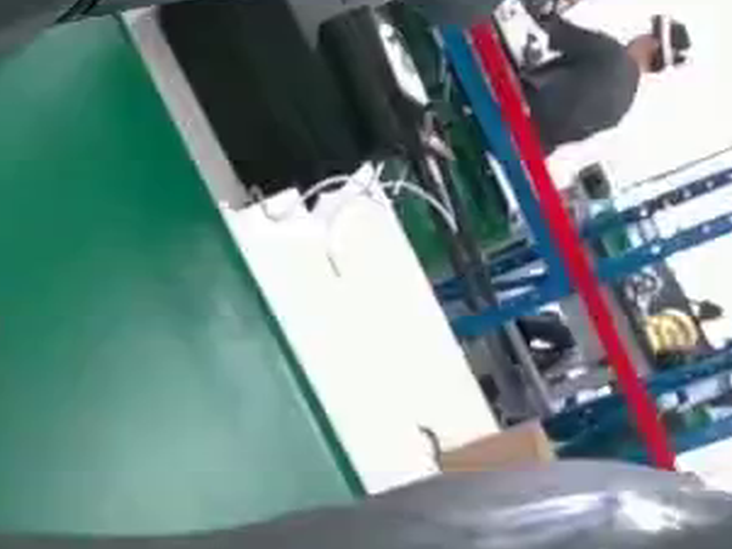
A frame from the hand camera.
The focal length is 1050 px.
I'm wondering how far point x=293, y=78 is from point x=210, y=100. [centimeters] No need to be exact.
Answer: 7 centimeters
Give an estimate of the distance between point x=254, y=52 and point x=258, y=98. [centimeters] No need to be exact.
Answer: 4 centimeters
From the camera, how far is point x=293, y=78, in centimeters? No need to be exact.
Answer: 82 centimeters
